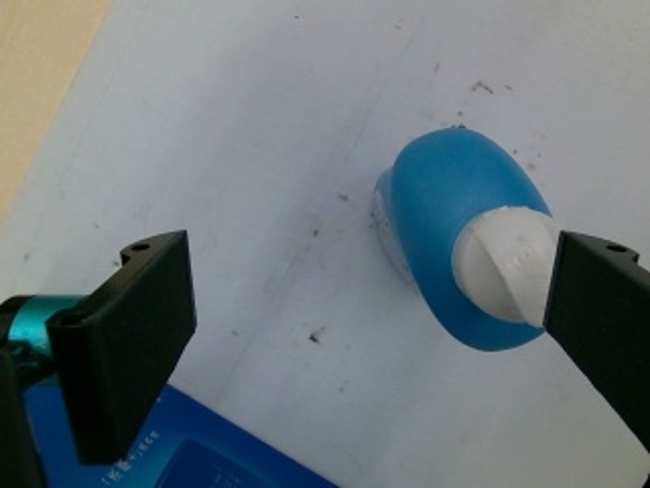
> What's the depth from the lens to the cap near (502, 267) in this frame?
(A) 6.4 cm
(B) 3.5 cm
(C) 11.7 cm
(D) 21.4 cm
(C) 11.7 cm
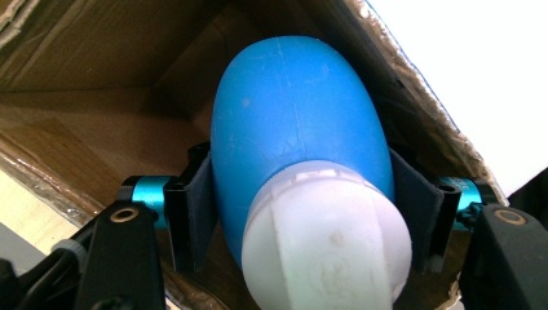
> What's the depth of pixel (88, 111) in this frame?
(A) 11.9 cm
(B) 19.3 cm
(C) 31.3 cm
(A) 11.9 cm
